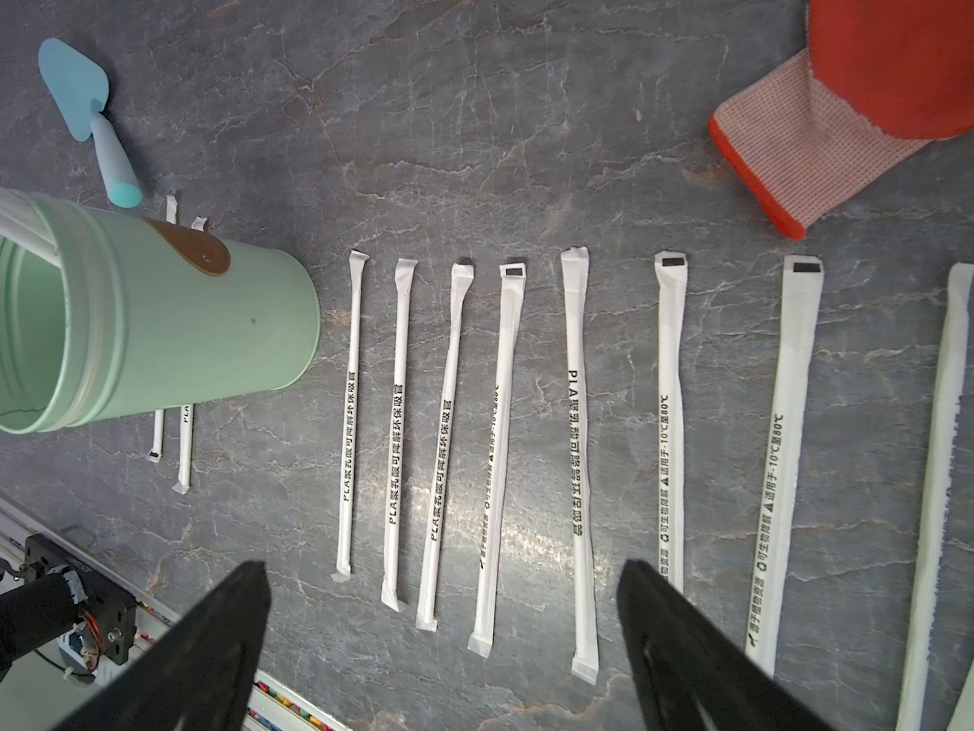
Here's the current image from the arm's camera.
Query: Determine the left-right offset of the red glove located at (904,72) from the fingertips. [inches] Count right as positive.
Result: 7.6
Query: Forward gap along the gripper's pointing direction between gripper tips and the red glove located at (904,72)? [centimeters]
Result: 14.1
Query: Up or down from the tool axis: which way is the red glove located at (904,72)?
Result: up
